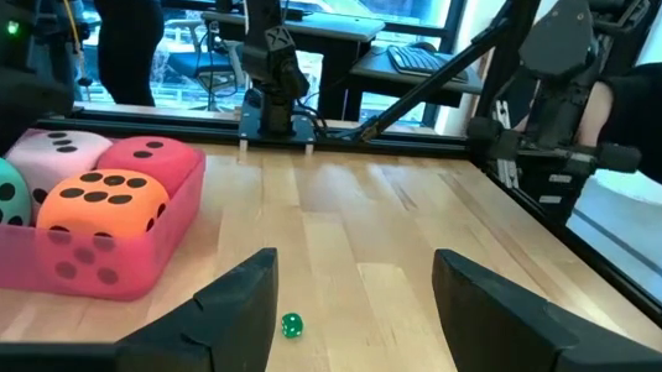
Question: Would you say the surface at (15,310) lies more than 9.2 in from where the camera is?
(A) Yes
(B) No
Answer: (A)

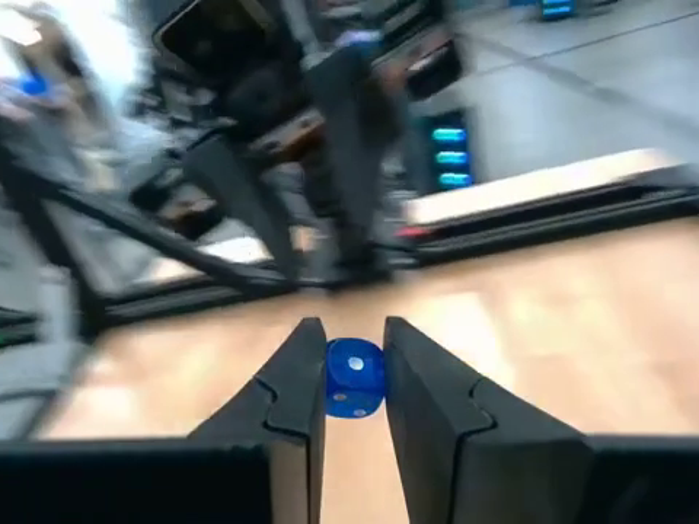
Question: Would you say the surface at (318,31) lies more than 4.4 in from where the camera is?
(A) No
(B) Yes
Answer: (B)

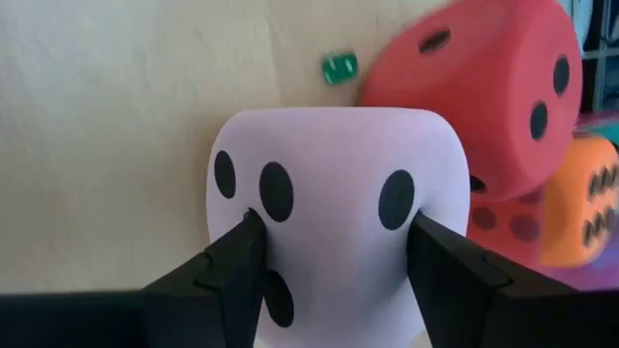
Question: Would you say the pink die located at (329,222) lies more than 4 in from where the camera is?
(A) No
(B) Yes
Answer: (A)

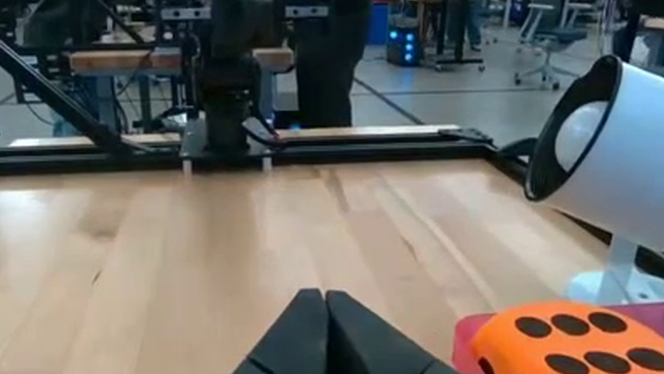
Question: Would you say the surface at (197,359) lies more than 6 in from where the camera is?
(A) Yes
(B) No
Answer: (A)

